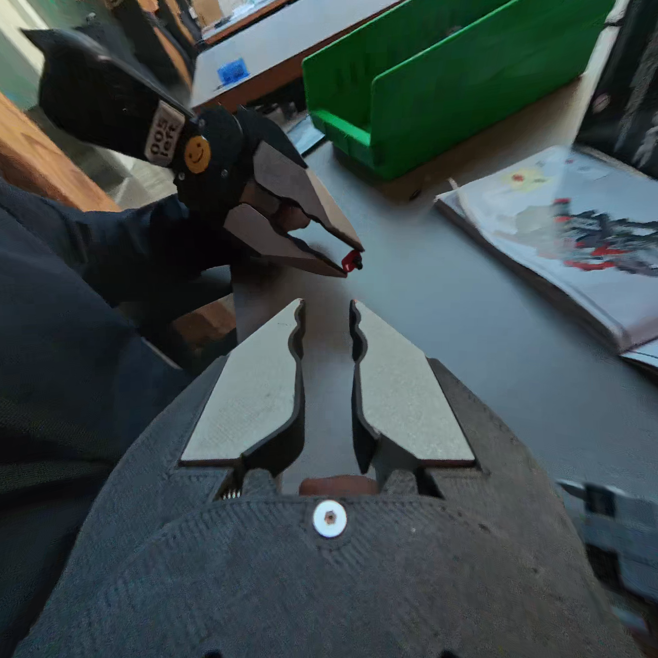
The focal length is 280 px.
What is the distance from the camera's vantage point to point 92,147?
3.114 m

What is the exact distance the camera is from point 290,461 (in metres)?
0.074

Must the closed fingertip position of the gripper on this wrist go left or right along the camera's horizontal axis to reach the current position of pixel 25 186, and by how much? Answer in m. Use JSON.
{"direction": "left", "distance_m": 0.651}

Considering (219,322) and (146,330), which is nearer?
(146,330)

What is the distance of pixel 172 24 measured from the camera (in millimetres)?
2990

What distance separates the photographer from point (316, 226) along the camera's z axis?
328 mm

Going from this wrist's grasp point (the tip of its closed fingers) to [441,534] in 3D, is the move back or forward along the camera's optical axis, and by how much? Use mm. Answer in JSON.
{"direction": "back", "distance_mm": 105}

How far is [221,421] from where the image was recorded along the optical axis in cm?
7.2

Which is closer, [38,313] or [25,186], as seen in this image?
[38,313]

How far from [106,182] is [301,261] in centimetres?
421.4

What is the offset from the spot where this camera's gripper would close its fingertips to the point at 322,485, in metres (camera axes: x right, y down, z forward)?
(-0.004, 0.108, 0.014)

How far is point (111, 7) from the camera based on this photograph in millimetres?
3806

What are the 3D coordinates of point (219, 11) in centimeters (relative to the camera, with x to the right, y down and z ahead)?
(-129.3, -373.8, 325.0)

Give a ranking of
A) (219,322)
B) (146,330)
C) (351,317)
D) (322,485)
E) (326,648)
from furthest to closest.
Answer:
(219,322) > (146,330) > (322,485) > (351,317) > (326,648)

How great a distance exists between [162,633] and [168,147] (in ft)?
0.839

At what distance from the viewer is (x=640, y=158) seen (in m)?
0.216

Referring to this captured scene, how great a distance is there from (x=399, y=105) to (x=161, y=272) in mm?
317

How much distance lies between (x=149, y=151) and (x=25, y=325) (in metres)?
0.144

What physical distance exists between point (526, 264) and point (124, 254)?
1.295 feet

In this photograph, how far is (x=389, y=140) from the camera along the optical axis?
290 mm

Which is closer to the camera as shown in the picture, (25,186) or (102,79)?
(102,79)

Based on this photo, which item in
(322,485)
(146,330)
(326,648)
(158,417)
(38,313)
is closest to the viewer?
(326,648)

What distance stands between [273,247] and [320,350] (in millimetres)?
88

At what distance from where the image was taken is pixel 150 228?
31.0cm

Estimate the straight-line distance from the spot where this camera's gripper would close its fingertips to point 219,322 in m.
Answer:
1.017

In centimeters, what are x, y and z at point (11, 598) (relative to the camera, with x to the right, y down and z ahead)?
(-15.3, 13.0, 13.3)

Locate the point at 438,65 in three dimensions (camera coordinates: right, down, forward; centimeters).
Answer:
(10.1, -24.3, 25.5)
